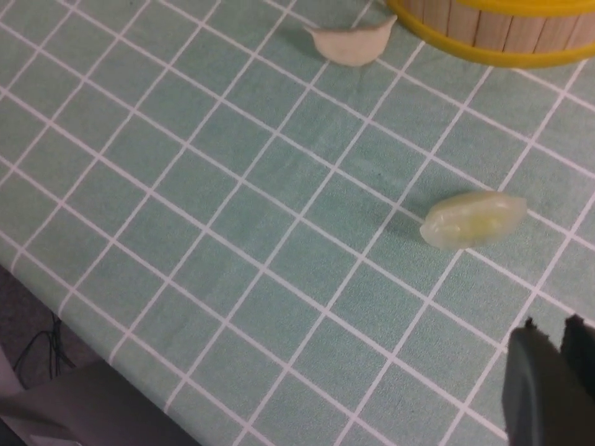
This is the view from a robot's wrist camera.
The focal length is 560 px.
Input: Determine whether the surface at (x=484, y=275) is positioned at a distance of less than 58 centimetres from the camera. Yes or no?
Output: Yes
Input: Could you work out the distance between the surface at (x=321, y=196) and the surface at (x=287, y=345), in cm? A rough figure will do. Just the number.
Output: 10
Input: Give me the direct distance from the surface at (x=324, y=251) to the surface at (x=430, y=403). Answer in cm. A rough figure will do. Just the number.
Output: 11
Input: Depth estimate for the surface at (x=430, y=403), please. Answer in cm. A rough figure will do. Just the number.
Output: 32
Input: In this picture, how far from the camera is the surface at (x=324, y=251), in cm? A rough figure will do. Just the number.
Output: 35
